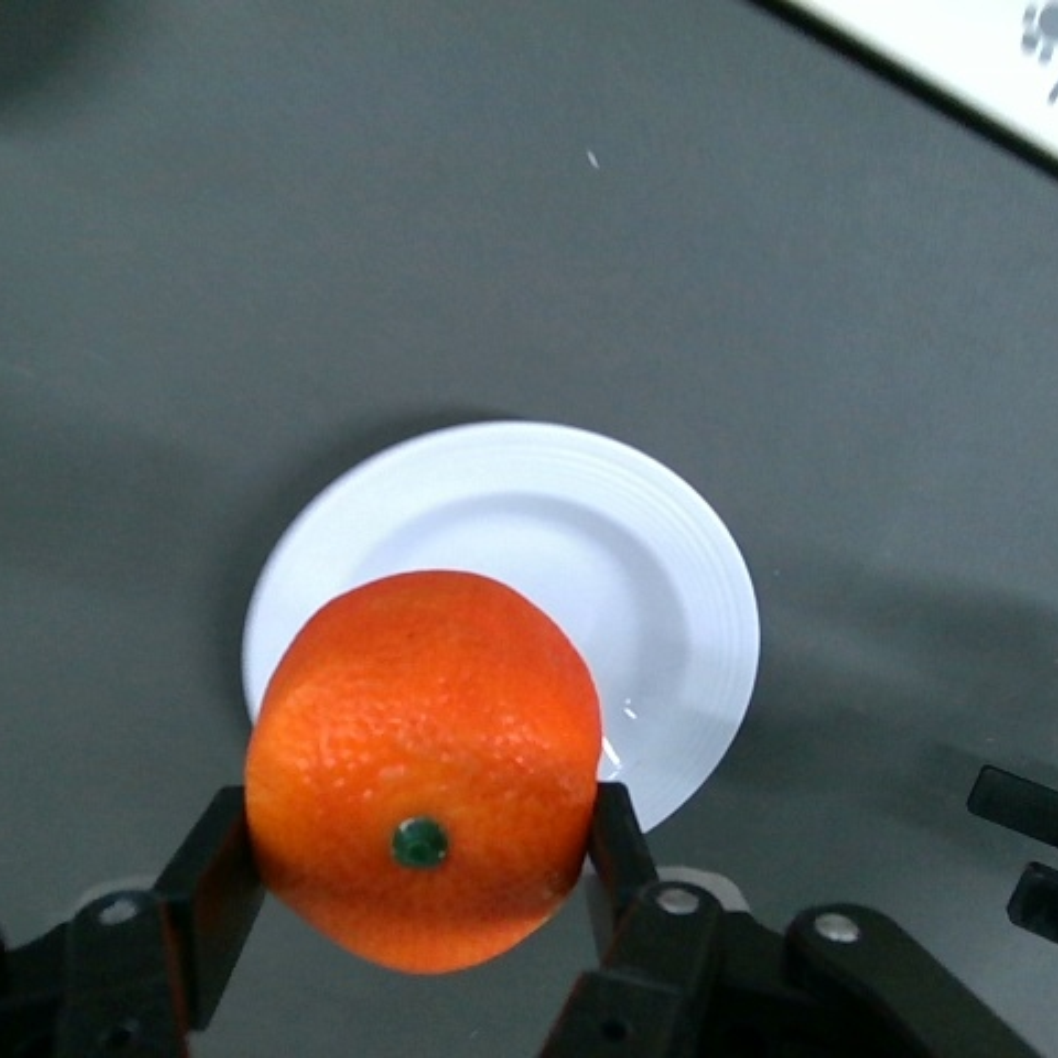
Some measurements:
- the orange width, estimated: 0.056 m
- depth to the plate near (563, 512): 0.358 m
- 3D distance between the orange near (424, 750) and the plate near (563, 512): 0.237 m
